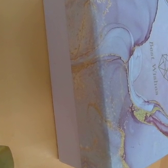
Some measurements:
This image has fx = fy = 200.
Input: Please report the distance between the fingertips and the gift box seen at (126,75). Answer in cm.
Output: About 6.2 cm
